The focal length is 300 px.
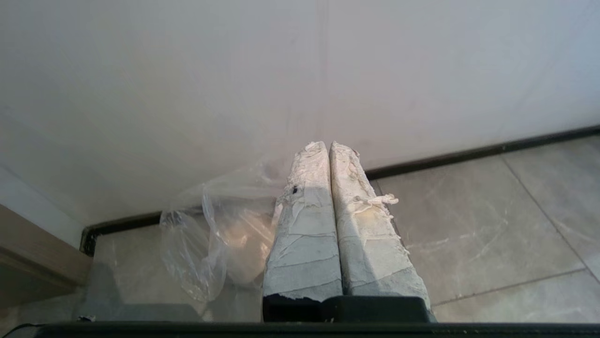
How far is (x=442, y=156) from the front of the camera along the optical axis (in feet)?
2.956

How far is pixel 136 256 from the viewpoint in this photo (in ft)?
2.591

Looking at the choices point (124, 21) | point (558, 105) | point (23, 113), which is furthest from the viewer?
point (558, 105)

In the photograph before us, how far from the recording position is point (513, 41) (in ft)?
2.013

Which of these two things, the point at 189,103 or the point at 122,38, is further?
the point at 189,103

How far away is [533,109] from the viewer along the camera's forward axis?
814 mm

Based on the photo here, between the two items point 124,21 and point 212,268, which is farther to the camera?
point 212,268

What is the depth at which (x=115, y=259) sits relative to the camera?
2.581 ft

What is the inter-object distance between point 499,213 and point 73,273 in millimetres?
1088

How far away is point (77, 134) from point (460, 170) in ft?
3.157

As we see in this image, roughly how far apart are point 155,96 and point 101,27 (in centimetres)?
13.1

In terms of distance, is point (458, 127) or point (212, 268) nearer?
point (212, 268)

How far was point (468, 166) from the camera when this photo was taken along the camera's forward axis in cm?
91.8

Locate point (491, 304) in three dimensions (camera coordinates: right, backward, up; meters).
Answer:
(0.436, -0.687, -0.304)

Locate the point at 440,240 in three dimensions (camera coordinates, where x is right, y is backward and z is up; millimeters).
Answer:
(360, -783, -179)

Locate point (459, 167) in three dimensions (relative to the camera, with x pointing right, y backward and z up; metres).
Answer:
(0.479, -0.914, 0.010)

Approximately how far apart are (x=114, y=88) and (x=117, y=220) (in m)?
0.443

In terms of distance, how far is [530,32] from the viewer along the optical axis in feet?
1.985

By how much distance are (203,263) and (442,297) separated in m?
0.540

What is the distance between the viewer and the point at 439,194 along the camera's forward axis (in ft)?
2.834

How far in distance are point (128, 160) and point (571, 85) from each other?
108.1 centimetres

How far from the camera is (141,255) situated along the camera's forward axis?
0.789 meters

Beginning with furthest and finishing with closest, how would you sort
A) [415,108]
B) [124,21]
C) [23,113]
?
[415,108]
[23,113]
[124,21]
